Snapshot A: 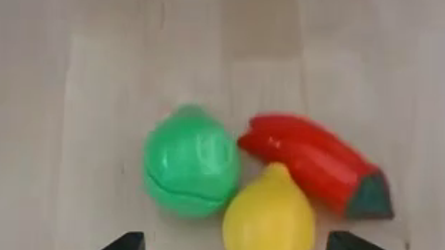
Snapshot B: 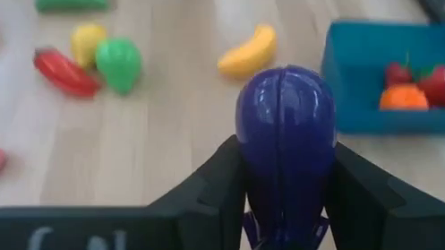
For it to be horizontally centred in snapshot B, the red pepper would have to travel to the right.
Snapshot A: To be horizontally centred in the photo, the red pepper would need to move left.
